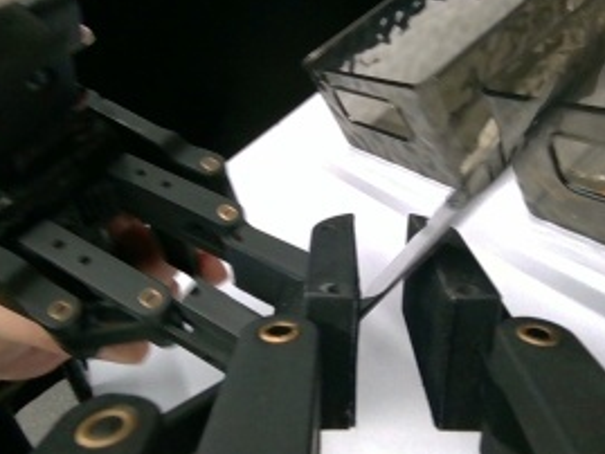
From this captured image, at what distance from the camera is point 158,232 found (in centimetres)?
18.9

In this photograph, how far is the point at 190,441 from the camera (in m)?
0.064

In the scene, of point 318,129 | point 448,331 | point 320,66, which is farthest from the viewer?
point 318,129

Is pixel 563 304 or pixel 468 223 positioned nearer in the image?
pixel 563 304

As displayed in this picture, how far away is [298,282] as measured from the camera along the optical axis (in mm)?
136

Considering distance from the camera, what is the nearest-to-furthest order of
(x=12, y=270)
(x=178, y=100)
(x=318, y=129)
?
(x=12, y=270)
(x=318, y=129)
(x=178, y=100)

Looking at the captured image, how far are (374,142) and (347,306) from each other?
28.9cm

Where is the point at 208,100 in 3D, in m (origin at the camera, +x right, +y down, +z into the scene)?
(-0.149, -0.202, 0.782)

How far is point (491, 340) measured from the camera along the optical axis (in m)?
0.074

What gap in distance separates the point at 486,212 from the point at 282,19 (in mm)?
644

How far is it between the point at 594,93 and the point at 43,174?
25.3 centimetres

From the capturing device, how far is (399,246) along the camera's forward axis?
28.2cm

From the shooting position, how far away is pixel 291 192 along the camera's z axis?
0.398 metres

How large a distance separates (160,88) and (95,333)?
667 mm

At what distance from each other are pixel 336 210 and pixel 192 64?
51.3 cm

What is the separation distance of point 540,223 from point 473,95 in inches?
2.97

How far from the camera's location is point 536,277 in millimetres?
217

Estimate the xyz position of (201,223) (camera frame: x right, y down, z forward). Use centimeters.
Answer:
(-3.3, -0.1, 16.2)

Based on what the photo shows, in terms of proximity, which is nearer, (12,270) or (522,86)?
(12,270)

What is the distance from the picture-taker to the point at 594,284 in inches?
7.83

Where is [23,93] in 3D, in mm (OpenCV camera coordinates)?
(-82, -40, 148)

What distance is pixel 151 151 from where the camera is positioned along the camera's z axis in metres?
0.177

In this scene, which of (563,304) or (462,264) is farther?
(563,304)
